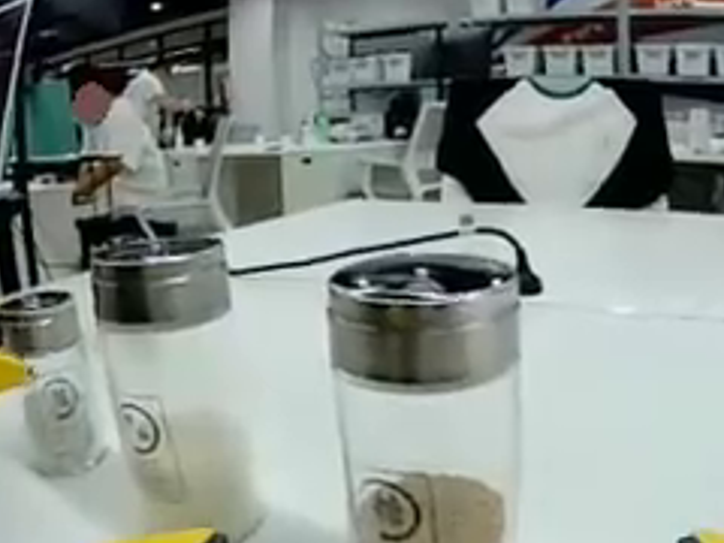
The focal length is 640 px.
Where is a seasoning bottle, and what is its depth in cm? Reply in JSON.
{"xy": [420, 324], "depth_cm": 15.4}
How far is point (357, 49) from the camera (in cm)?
564.6
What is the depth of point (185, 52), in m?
5.42
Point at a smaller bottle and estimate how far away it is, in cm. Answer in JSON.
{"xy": [40, 318], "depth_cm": 25.4}
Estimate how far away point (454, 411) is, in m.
0.16
